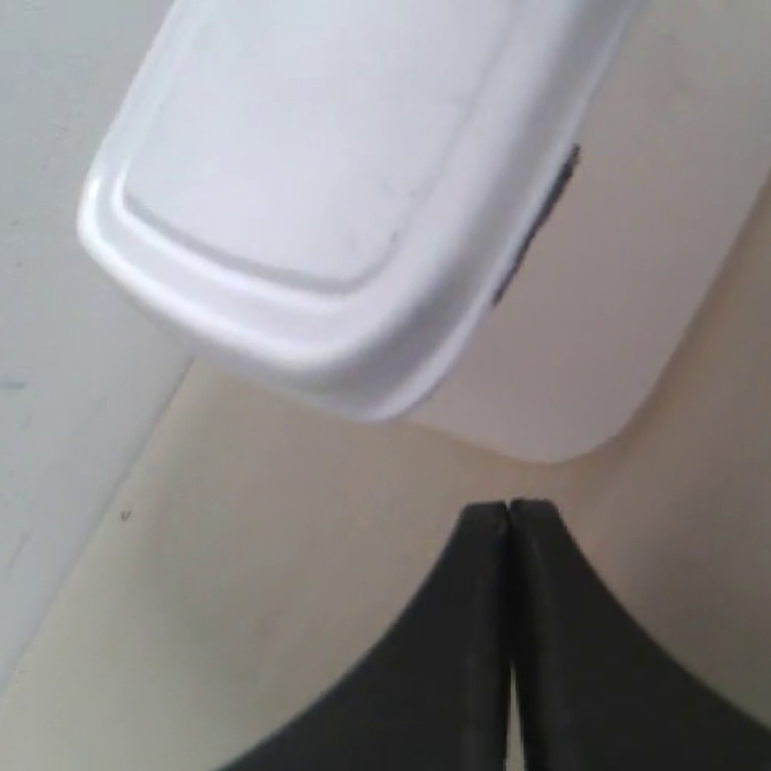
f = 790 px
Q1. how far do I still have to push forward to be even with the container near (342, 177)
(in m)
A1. 0.027 metres

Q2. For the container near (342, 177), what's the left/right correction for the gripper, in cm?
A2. left by 2.7 centimetres

